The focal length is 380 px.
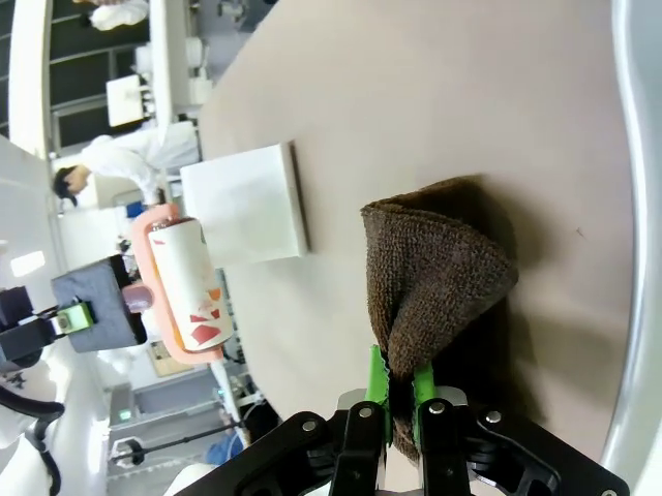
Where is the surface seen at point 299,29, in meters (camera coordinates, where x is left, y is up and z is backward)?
(0.021, 0.185, -0.266)

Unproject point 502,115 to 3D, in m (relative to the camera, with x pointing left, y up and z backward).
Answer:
(-0.073, 0.060, -0.138)

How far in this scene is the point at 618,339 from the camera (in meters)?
0.110

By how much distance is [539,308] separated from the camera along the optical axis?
0.143m

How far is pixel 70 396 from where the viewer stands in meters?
3.517

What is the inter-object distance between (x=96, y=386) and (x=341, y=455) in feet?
19.883

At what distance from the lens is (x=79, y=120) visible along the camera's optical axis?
15.838 feet

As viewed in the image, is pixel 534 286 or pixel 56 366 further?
pixel 56 366

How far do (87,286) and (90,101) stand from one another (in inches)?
248.63

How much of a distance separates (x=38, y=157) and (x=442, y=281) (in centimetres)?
614.6

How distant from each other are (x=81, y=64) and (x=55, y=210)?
2.394 meters

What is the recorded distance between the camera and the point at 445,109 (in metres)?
0.165

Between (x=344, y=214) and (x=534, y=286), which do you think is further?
(x=344, y=214)

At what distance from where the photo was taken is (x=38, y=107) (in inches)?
164.14

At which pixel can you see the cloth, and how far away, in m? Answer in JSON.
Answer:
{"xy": [434, 269], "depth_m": 0.120}

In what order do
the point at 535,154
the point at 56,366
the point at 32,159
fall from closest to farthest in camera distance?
the point at 535,154, the point at 56,366, the point at 32,159

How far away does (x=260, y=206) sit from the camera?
1.076ft

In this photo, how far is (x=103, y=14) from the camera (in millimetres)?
3641
